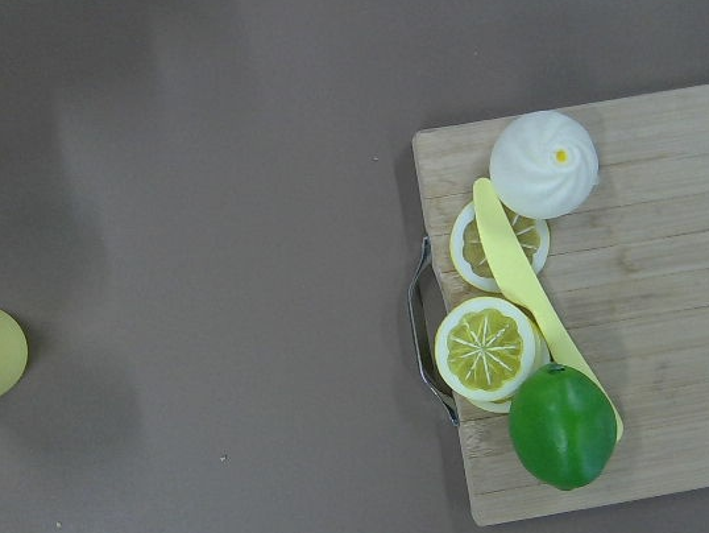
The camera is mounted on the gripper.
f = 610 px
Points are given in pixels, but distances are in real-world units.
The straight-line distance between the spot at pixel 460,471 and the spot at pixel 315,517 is 9.3 cm.
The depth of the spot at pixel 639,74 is 38.0 cm.
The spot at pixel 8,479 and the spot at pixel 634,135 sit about 43.1 cm from each other.
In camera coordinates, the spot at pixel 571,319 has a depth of 36.4 cm.
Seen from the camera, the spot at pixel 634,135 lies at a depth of 36.6 cm.
